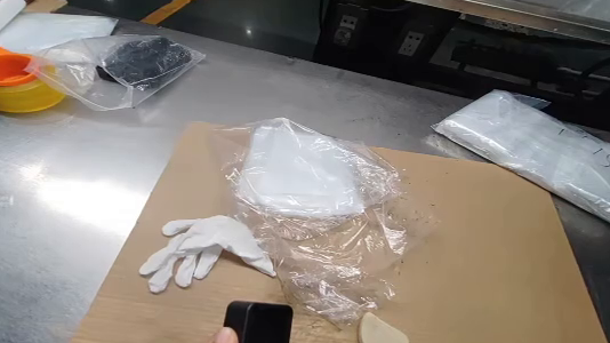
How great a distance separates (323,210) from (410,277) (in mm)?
143

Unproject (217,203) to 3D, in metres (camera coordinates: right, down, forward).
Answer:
(-0.112, 0.055, 0.445)

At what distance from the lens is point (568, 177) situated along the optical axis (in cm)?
55.2

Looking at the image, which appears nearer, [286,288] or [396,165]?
[286,288]

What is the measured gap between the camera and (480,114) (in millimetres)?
612

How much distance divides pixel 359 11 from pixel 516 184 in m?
0.61

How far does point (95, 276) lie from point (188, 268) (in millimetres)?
96

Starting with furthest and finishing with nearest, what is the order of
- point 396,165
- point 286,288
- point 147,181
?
point 396,165
point 147,181
point 286,288

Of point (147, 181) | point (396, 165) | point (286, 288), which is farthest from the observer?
point (396, 165)

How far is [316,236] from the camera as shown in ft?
1.40

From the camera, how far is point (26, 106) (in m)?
0.49

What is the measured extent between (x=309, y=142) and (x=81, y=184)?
11.62 inches

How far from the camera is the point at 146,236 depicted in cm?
38.9

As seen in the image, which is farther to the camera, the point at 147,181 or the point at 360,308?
the point at 147,181

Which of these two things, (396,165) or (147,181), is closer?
(147,181)

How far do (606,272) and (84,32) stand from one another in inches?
35.62

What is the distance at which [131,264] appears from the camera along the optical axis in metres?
0.36

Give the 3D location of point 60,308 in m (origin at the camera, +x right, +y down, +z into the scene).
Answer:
(-0.243, 0.180, 0.323)

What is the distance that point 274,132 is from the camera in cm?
47.9

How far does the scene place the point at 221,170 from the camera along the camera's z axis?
0.45 m

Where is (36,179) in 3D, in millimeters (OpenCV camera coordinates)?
(-332, 14, 419)

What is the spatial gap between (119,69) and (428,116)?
0.49 meters

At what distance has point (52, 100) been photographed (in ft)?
1.67
